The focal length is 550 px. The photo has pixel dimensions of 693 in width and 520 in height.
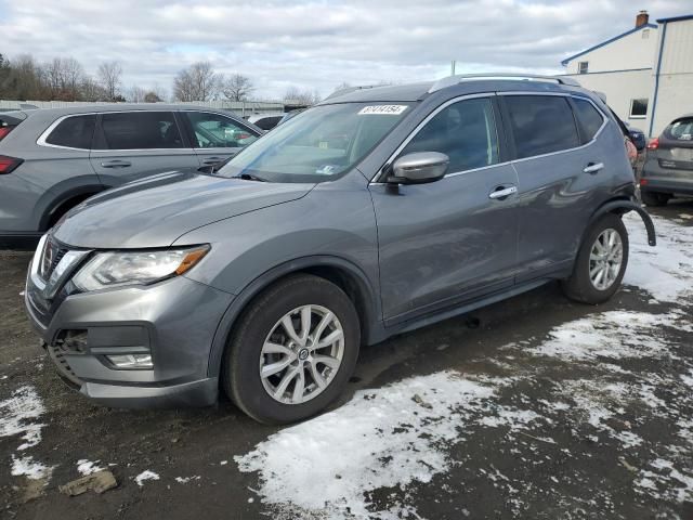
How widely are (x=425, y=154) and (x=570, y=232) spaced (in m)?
1.81

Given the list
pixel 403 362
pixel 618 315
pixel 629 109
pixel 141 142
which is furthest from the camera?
pixel 629 109

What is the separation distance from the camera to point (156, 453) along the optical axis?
273 centimetres

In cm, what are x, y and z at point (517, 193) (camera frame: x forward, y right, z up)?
(374, 116, 45)

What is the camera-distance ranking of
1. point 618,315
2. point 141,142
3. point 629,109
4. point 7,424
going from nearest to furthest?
point 7,424
point 618,315
point 141,142
point 629,109

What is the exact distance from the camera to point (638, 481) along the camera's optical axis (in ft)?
8.14

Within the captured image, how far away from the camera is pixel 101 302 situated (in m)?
2.45

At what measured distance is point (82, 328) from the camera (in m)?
2.50

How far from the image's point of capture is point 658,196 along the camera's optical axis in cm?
974

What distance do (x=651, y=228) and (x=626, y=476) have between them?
330 centimetres

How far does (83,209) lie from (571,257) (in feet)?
11.6

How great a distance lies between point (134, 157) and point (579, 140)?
441cm

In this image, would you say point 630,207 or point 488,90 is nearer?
point 488,90

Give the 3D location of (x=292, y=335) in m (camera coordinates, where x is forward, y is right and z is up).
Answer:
(2.80, -0.27, -0.38)

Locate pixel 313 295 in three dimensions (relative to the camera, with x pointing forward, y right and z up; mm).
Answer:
(2809, -169, -180)

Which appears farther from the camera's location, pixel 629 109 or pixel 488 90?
pixel 629 109

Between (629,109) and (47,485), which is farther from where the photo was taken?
(629,109)

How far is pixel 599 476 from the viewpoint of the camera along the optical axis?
2.52m

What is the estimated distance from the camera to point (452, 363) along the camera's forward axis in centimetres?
364

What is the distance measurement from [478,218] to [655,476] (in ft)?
5.58

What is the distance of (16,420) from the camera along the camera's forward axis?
3.01 m

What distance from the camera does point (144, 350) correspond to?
2463mm

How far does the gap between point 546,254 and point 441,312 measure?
1.13 m
